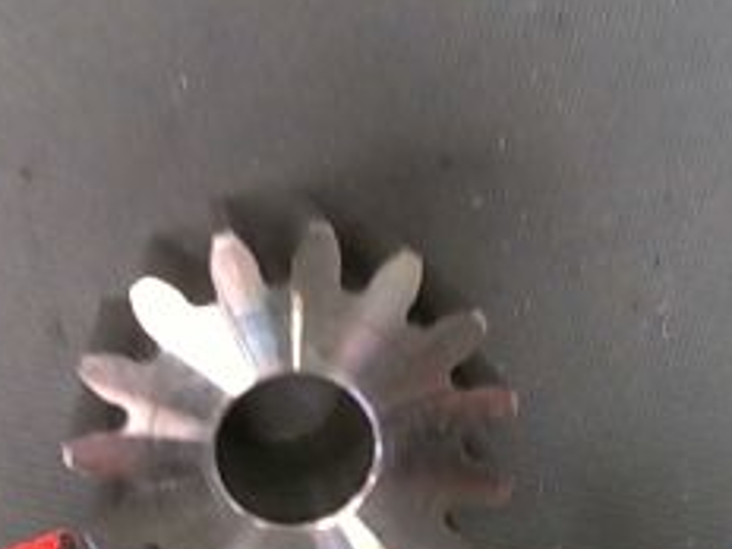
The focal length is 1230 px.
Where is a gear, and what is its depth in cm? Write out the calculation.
Position in the image: (291, 462)
Edges: (123, 425), (475, 452)
Size in pixels = √((475 − 123)² + (452 − 425)²) = 353 px
Actual size ≈ 3.5 cm
Distance from the camera = focal length × actual size / size in pixels = 1230 × 3.5 / 353 = 12.2 cm
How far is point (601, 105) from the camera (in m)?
0.131
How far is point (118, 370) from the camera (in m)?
0.123
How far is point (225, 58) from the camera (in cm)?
12.7
